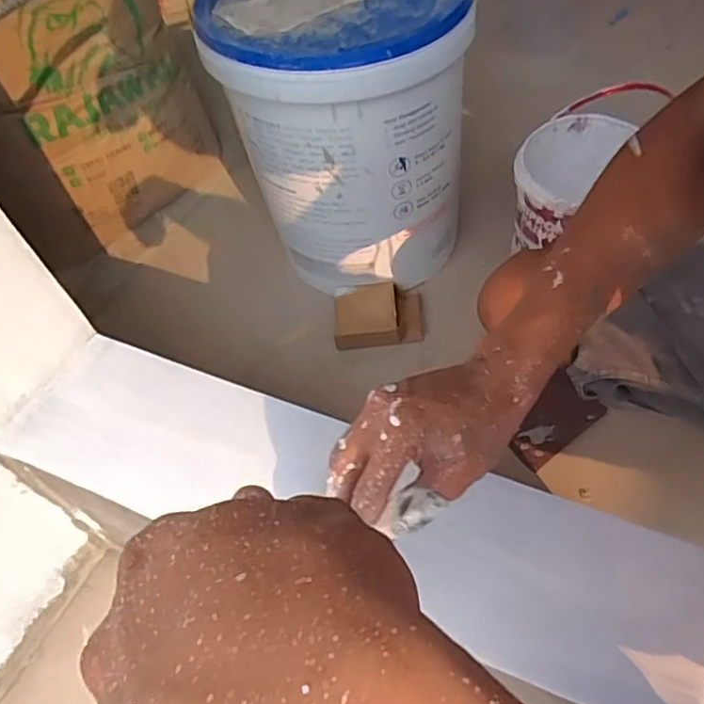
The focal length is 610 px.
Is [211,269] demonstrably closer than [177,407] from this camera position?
No

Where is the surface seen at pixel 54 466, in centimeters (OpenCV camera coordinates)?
(-24.4, 9.4, 54.8)

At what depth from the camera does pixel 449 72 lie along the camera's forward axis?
25.04 inches

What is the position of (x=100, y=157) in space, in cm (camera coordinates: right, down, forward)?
(-34.6, -27.5, 88.7)

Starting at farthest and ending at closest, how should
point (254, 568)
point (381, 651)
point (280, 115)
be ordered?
point (280, 115)
point (254, 568)
point (381, 651)

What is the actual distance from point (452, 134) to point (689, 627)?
0.559 metres

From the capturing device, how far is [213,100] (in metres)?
1.098

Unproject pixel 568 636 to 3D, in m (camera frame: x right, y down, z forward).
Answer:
(0.150, 0.194, 0.409)

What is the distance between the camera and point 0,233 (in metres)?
0.512

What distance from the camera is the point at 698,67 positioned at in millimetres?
1443

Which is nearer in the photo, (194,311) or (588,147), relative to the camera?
(588,147)

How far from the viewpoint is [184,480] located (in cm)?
52.9

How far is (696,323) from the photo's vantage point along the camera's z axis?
0.455m

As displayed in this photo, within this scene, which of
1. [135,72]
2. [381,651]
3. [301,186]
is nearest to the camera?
[381,651]

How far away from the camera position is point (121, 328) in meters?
0.867

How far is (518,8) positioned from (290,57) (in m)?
1.134

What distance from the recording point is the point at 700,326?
0.453 meters

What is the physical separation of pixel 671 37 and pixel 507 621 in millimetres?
1572

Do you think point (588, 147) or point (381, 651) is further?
point (588, 147)

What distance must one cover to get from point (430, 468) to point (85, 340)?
39.3 centimetres

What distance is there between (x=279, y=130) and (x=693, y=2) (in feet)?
4.370

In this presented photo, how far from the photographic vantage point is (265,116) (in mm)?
653

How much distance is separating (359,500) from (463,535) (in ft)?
0.446
